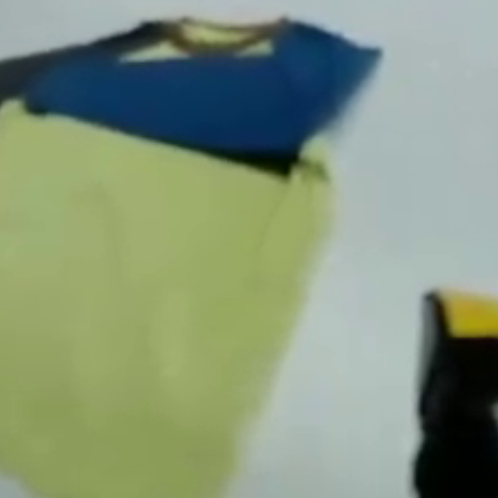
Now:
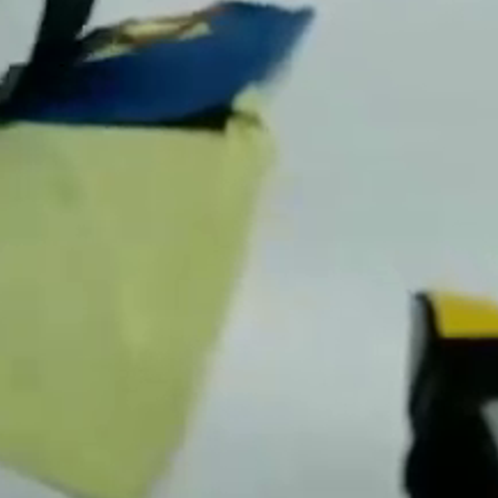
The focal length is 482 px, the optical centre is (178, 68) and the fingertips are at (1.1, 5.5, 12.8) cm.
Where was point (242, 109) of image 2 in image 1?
[308, 156]
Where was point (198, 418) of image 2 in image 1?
[240, 474]
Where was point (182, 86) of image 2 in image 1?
[240, 110]
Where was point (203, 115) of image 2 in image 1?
[263, 153]
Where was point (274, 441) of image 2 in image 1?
out of view
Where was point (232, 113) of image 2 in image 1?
[298, 160]
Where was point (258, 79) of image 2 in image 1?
[325, 122]
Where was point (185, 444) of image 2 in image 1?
out of view
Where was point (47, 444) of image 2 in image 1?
[77, 478]
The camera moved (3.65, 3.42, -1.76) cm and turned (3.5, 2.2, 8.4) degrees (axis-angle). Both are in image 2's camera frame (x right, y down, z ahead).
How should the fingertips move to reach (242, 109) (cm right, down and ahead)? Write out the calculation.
Same point in image 1: (308, 156)
Lens distortion: too large to triangulate
Depth by eye: about 31.2 cm
Right of the camera = (x - centre x) * depth / focal length = (242 - 178) * 31.2 / 482 = 4.1 cm
Down from the camera = (y - centre y) * depth / focal length = (109 - 68) * 31.2 / 482 = 2.7 cm
From the fingertips = (right, down, depth) - fingertips = (4.1, 2.7, 31.2) - (1.1, 5.5, 12.8) = (3.0, -2.8, 18.4) cm
Would the fingertips close on that exact spot? no
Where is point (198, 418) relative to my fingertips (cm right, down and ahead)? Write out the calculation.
Same point in image 1: (240, 474)
Lens distortion: too large to triangulate
Depth by eye: about 16.0 cm
Right of the camera: about 0.8 cm
Down from the camera: about 14.4 cm
From the fingertips = (right, down, depth) - fingertips = (0.8, 14.4, 16.0) - (1.1, 5.5, 12.8) = (-0.3, 8.9, 3.2) cm
Would the fingertips close on that exact spot? no
